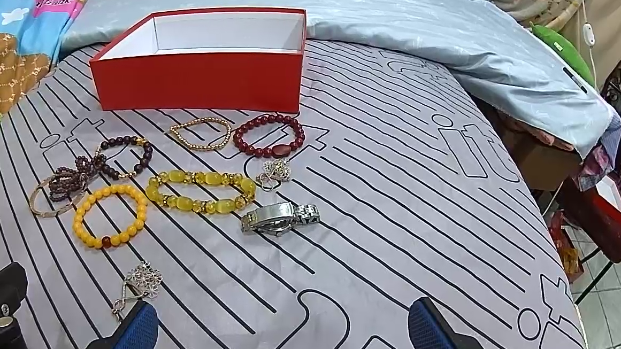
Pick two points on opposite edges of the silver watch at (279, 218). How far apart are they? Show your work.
Physical size ≈ 5.5 cm
Opposite edges: (242, 228), (317, 209)
Size in pixels = √((317 - 242)² + (228 - 209)²) = 77 px
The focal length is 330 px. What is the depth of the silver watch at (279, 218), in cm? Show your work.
Depth = focal length · physical size / size in pixels = 330 · 5.5 / 77 = 23.6 cm
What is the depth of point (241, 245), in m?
0.23
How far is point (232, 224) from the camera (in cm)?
23.8
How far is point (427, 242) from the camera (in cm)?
23.1
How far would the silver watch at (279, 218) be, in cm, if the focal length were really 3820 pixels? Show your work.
Depth = focal length · physical size / size in pixels = 3820 · 5.5 / 77 = 272.9 cm
